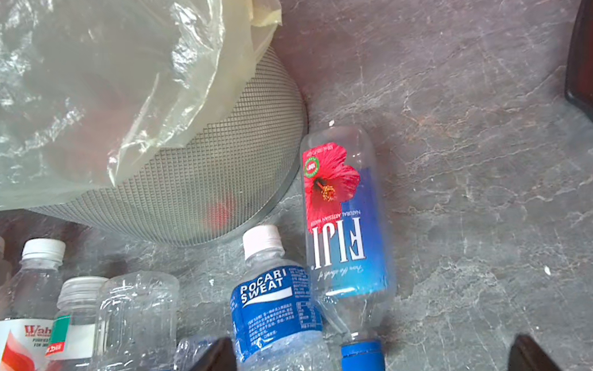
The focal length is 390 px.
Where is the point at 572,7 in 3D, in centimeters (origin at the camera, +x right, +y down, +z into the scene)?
(27.7, -16.6, 33.1)

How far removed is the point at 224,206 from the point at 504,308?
0.236 meters

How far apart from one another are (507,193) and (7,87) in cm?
32.3

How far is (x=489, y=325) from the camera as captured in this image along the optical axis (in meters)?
0.284

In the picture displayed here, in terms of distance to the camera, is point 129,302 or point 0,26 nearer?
point 0,26

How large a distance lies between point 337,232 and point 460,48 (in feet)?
0.752

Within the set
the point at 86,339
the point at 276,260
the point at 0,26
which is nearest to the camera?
the point at 0,26

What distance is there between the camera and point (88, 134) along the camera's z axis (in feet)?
0.599

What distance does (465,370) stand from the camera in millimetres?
283

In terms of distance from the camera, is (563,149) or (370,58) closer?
(563,149)

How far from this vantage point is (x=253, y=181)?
348 mm

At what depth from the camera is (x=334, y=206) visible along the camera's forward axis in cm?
29.7

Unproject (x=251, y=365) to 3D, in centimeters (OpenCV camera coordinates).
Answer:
(-2.8, 11.5, 29.4)

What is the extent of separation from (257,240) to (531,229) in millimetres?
226

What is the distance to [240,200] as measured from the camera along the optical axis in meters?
0.350

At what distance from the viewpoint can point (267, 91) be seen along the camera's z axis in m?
0.326

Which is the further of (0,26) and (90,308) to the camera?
(90,308)

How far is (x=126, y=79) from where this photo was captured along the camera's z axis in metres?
0.179

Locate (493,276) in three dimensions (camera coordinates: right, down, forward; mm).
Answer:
(158, 67, 292)

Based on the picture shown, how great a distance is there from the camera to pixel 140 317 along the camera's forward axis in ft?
1.164

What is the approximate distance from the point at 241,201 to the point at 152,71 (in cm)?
18.0

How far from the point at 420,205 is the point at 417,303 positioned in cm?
7.7

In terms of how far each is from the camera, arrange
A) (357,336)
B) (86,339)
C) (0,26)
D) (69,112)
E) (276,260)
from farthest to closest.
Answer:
1. (86,339)
2. (276,260)
3. (357,336)
4. (69,112)
5. (0,26)
